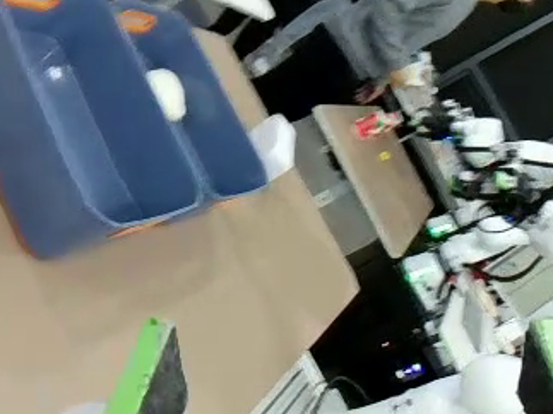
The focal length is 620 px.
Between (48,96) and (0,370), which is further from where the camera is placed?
(48,96)

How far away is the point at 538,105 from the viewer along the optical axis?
156.79 inches

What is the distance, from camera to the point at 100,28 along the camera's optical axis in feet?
2.23

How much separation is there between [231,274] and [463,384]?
42.6 centimetres

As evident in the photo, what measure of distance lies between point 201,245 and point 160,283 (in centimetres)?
12.3

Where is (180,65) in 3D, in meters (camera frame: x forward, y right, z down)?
(0.864, -0.139, -0.200)

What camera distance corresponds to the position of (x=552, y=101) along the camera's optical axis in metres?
3.94

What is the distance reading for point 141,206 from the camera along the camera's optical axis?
69.3 cm

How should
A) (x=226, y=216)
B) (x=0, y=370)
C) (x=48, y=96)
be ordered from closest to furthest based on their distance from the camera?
1. (x=0, y=370)
2. (x=48, y=96)
3. (x=226, y=216)

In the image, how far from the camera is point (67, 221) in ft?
1.64

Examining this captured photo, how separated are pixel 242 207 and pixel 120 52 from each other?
0.35 m

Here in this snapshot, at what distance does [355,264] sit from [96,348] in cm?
159.7

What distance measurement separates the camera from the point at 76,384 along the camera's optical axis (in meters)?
0.51

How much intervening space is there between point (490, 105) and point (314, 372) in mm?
3406

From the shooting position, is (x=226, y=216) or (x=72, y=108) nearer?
(x=72, y=108)

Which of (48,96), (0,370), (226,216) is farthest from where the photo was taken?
(226,216)

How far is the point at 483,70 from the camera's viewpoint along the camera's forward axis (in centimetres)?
408.4

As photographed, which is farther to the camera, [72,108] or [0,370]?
[72,108]

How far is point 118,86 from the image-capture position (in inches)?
26.83

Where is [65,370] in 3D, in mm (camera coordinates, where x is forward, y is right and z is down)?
(503, -182, 142)

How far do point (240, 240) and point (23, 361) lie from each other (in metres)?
0.46

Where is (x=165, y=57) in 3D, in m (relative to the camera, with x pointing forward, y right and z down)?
(0.869, -0.163, -0.214)

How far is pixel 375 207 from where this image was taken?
6.843 feet
